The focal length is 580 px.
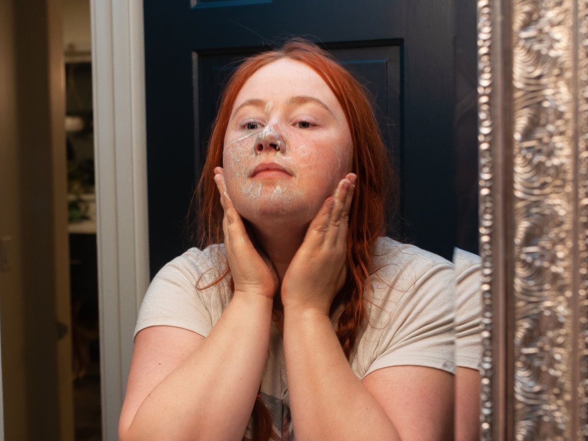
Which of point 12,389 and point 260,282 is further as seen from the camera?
point 12,389

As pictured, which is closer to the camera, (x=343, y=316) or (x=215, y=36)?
(x=343, y=316)

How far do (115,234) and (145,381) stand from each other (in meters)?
0.55

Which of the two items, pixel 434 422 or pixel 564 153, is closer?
pixel 564 153

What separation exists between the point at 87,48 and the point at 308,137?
356cm

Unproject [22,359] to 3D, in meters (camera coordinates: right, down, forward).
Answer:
(-0.68, 0.35, 1.45)

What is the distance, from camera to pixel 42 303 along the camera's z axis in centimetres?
158

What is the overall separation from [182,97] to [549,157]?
86 cm

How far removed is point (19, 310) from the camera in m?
1.44

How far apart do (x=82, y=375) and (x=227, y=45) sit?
2208 millimetres

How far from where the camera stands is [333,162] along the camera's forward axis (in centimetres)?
71

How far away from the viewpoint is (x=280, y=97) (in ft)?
2.35

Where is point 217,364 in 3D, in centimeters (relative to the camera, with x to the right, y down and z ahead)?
(-9, 17, 68)

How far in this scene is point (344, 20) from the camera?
1.11 meters

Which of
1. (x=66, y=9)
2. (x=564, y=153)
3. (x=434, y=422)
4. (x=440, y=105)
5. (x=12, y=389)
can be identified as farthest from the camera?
(x=66, y=9)

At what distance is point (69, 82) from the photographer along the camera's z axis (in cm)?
391

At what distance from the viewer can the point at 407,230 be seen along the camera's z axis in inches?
44.4

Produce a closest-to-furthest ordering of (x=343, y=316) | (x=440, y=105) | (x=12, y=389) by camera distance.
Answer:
(x=343, y=316), (x=440, y=105), (x=12, y=389)

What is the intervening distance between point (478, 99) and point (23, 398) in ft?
4.53

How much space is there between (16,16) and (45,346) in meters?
0.89

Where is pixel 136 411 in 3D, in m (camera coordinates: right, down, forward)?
(-0.19, 0.23, 0.69)

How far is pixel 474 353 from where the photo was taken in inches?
21.8

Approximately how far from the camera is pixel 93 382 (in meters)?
2.86
